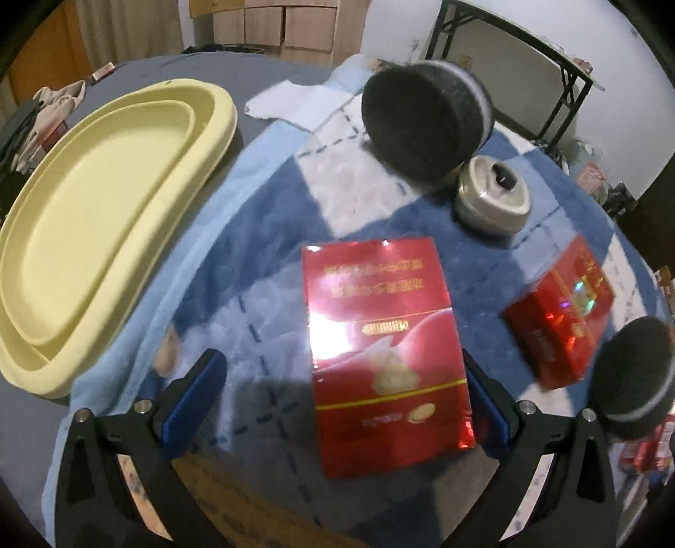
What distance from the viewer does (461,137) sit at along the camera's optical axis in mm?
100

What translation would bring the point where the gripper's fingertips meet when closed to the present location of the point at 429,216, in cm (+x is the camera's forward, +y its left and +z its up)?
(1.0, -5.5, 7.0)

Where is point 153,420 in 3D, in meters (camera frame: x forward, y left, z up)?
(0.055, 0.054, -0.043)

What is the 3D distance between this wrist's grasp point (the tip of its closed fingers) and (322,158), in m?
0.11

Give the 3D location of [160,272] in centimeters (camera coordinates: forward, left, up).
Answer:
(10.0, 7.9, 0.3)

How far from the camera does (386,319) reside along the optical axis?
0.08 meters

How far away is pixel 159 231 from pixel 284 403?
3.56 inches

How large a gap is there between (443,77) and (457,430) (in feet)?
0.49

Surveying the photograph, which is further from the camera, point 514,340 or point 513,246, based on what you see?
point 513,246

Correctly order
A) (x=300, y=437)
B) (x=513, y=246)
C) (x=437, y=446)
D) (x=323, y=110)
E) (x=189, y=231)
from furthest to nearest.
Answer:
1. (x=323, y=110)
2. (x=513, y=246)
3. (x=189, y=231)
4. (x=300, y=437)
5. (x=437, y=446)

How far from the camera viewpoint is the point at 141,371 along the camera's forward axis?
0.281 feet

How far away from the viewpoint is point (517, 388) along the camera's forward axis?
10.2cm

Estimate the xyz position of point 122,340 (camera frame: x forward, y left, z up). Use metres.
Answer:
(0.080, 0.089, -0.026)

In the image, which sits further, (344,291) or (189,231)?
(189,231)

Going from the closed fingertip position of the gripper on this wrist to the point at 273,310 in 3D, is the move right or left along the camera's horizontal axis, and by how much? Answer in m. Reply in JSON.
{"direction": "left", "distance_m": 0.027}

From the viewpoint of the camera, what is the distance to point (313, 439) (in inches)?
3.60

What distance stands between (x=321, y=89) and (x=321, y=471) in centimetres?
27.3

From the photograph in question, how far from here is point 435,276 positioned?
0.09m

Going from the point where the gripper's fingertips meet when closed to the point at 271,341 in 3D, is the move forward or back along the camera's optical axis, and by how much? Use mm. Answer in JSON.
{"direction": "back", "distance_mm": 23}

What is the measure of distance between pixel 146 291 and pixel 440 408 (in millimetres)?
125

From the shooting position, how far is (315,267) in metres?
0.09

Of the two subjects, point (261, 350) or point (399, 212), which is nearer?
point (261, 350)

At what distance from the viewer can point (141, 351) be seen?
0.286 feet

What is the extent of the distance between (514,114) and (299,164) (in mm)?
1984

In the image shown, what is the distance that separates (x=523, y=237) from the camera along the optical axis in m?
0.14

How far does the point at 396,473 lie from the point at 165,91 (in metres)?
0.31

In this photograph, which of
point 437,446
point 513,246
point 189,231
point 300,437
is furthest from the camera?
point 513,246
